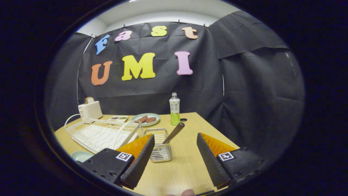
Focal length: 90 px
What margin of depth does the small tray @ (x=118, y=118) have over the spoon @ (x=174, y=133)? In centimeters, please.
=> 39.2 cm
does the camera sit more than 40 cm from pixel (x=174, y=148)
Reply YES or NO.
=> NO
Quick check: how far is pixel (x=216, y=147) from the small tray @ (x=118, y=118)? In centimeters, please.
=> 71.2 cm
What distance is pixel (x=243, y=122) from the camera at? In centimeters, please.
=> 60.5 cm
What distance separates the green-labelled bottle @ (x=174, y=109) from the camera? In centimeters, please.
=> 49.0 cm
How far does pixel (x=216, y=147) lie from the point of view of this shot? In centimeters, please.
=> 8.9 cm
